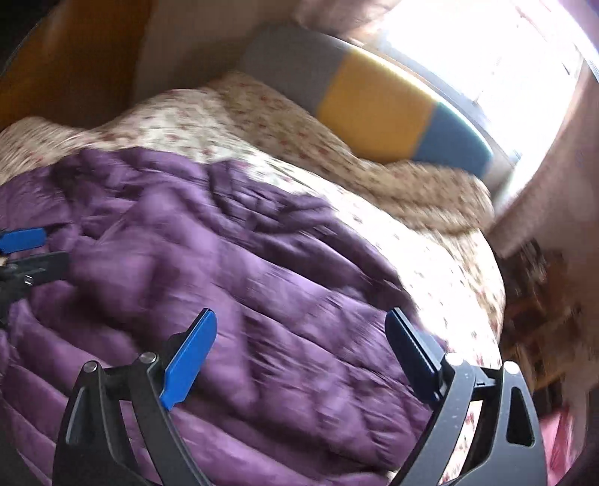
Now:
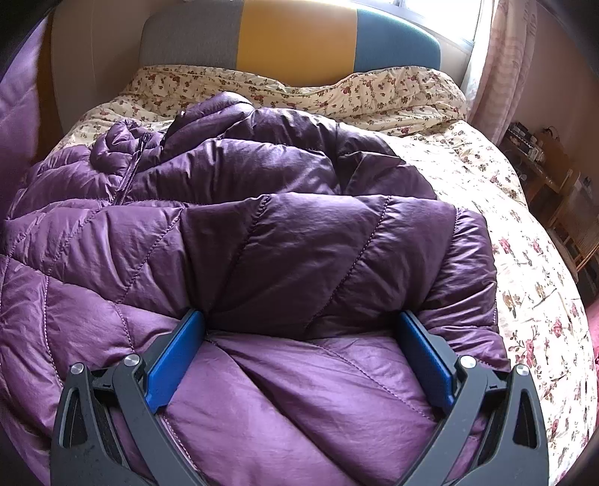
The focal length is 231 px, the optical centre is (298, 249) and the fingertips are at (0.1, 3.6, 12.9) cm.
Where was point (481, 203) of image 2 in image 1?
[451, 319]
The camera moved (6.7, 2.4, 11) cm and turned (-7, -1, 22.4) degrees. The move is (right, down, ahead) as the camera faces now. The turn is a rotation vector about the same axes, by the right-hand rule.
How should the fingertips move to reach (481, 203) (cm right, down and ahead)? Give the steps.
Same point in image 1: (451, 319)
Lens distortion: too large to triangulate
Depth ≈ 20.3 cm
Right of the camera ≈ 21.5 cm
Down from the camera ≈ -5.5 cm
Offset = (right, down, depth) - fingertips = (21.5, -5.5, 20.3) - (0.1, 3.6, 12.9) = (21.4, -9.1, 7.4) cm
Between the fingers? no
